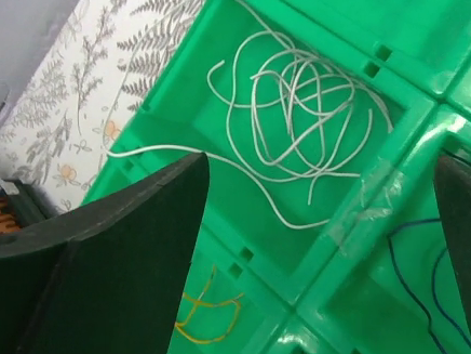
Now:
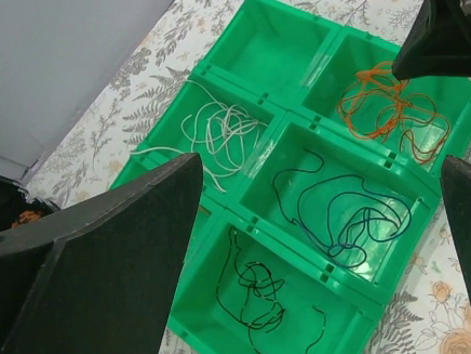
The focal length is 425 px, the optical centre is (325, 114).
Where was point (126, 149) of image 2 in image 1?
[125, 103]
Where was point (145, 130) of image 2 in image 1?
[152, 71]
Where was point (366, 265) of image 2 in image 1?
out of view
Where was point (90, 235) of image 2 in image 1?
on the gripper
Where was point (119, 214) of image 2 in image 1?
on the gripper
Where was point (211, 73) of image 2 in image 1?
out of view
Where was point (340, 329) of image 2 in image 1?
out of view
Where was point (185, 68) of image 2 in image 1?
out of view
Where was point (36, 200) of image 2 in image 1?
out of view
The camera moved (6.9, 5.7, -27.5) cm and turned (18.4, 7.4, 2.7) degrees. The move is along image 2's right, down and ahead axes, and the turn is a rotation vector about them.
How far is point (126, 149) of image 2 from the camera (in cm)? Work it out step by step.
Same point in image 1: (125, 103)
Lens distortion: small
With the camera's turn undone = (125, 103) rotated by (-18.4, -7.4, -2.7) degrees = (43, 260)
Shift in y = 260 − 149 = 111 px
Pixels from centre = 260 − 114 = 146 px
Depth = (focal length × move down − pixels from centre × move ahead) / shift = (425 × 5.7 − 146 × (-27.5)) / 111 = (2422.5 − (-4015)) / 111 = 6437.5 / 111 = 58.0 cm
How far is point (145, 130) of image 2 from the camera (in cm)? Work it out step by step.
Same point in image 1: (152, 71)
Lens distortion: small
With the camera's turn undone = (152, 71) rotated by (-18.4, -7.4, -2.7) degrees = (80, 222)
Shift in y = 222 − 130 = 92 px
Pixels from centre = 222 − 114 = 108 px
Depth = (focal length × move down − pixels from centre × move ahead) / shift = (425 × 5.7 − 108 × (-27.5)) / 92 = (2422.5 − (-2970)) / 92 = 5392.5 / 92 = 58.6 cm
